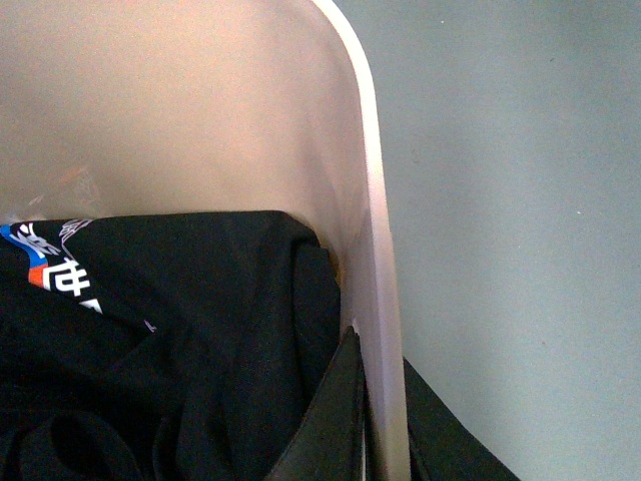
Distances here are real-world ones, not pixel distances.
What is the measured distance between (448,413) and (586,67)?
0.60 meters

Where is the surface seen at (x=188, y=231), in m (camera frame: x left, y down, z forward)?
(0.075, -0.008, 0.225)

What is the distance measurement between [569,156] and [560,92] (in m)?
0.10

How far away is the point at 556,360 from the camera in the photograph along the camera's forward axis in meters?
0.35

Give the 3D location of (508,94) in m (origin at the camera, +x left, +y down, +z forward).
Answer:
(-0.231, -0.187, 0.489)

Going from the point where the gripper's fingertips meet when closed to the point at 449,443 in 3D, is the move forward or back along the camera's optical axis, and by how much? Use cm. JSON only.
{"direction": "back", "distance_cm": 3.6}

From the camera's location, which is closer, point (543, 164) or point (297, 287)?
point (297, 287)

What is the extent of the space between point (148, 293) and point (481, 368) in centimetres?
28.2

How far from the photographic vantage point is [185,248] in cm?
22.3

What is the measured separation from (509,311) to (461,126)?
224mm

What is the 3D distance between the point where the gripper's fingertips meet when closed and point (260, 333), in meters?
0.09

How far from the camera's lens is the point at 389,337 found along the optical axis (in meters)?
0.07

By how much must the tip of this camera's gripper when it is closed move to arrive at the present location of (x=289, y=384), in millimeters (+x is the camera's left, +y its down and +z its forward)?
(21, 36, 69)

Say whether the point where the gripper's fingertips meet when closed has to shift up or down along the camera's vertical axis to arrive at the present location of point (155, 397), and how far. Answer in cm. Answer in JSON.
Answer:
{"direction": "down", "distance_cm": 6.2}

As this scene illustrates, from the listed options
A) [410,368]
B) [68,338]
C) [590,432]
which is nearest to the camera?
[410,368]

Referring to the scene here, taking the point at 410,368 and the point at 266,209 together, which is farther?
the point at 266,209

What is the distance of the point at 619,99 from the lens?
0.48 metres

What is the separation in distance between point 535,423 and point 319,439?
1.120 feet

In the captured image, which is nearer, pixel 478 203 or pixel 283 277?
pixel 283 277

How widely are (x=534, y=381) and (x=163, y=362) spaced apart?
305 millimetres

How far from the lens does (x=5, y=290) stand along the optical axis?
0.24m

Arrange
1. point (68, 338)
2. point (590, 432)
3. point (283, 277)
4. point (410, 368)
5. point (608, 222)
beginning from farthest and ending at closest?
point (608, 222) > point (590, 432) > point (68, 338) > point (283, 277) > point (410, 368)

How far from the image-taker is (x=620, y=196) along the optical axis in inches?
16.72

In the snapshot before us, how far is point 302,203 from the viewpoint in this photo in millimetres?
192

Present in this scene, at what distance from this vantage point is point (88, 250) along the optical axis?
0.23 metres

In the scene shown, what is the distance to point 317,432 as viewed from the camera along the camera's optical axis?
6.6cm

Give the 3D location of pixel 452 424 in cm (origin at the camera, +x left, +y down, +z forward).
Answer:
(-2.2, 3.0, 6.7)
